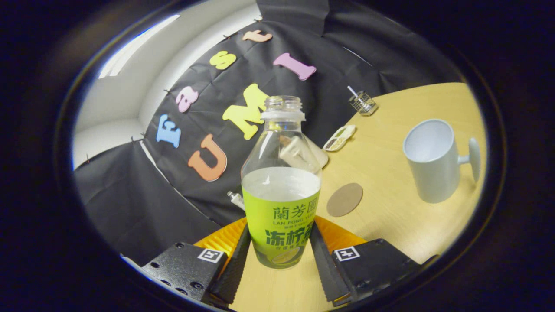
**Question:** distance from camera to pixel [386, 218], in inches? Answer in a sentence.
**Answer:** Relative to the camera, pixel [386, 218] sits at a depth of 5.8 inches.

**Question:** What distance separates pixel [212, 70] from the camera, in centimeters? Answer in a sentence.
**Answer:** The distance between the lens and pixel [212, 70] is 74.6 centimeters.

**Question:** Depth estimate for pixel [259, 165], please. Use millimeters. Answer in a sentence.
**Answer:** Pixel [259, 165] has a depth from the camera of 97 millimeters.

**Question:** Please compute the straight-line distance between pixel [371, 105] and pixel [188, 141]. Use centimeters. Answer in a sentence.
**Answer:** Pixel [371, 105] and pixel [188, 141] are 113.7 centimeters apart.

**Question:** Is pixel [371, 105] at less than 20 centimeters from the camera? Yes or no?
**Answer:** No

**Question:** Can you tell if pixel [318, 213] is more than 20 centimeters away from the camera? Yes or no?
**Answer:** Yes

